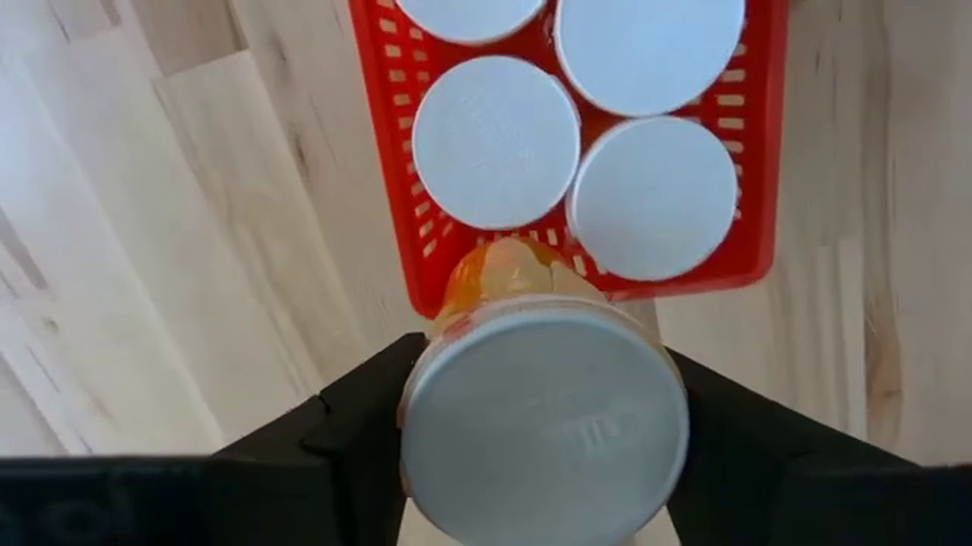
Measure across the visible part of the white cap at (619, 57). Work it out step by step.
Physical span ≈ 4.1 cm
Edge pixels: (559, 57), (729, 57)
Apparent span = 729 - 559 = 170 px
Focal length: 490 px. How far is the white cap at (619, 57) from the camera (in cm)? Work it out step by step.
Distance from the camera = focal length * physical span / apparent span = 490 * 4.1 / 170 = 11.8 cm
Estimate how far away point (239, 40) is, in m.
0.19
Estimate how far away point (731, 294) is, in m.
0.21
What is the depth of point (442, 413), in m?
0.07
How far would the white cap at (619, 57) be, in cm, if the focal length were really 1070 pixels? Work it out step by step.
Distance from the camera = focal length * physical span / apparent span = 1070 * 4.1 / 170 = 25.8 cm
